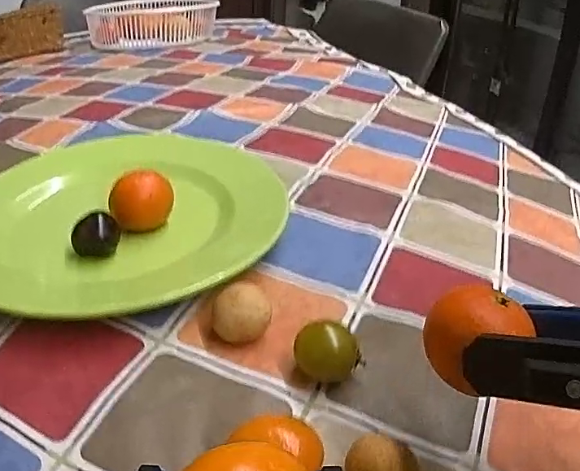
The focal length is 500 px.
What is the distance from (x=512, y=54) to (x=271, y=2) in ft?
3.94

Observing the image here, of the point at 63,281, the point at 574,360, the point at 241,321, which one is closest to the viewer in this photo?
the point at 574,360

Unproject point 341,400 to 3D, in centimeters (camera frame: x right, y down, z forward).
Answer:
(2.3, 7.0, 20.5)

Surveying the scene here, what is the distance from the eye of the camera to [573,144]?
1352mm

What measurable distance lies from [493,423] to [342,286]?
110 mm

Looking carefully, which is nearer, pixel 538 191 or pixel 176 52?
pixel 538 191

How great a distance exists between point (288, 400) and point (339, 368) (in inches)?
1.01

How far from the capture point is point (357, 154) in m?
0.44

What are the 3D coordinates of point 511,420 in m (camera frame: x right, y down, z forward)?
(0.104, 0.079, 0.203)

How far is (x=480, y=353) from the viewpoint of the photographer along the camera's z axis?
0.14m

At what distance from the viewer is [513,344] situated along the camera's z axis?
0.434 ft

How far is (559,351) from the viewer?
0.403ft

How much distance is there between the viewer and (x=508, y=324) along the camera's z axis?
0.492 ft

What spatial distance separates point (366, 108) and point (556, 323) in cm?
44.9

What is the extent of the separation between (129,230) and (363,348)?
157 millimetres

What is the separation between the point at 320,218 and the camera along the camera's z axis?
0.34 meters

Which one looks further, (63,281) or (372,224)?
(372,224)

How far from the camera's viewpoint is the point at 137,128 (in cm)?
46.4

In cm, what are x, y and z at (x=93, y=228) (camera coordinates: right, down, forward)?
(-10.7, -0.7, 26.2)

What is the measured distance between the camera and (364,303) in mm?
264

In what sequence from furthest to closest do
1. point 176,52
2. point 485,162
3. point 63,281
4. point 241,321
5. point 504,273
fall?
point 176,52 → point 485,162 → point 504,273 → point 63,281 → point 241,321

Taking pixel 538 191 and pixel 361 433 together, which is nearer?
pixel 361 433

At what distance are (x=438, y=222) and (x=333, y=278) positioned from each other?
0.379 feet
